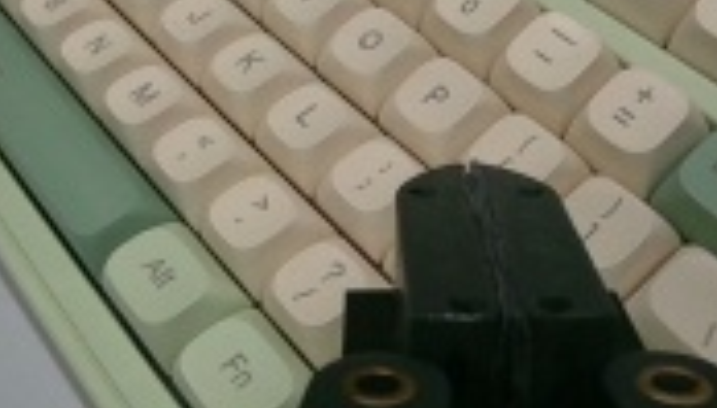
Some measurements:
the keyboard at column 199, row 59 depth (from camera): 176mm
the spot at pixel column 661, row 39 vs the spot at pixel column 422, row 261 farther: the spot at pixel column 661, row 39
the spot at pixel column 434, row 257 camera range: 85mm
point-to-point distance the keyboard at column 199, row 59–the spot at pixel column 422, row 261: 104mm
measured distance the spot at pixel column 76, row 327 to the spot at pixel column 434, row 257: 89mm
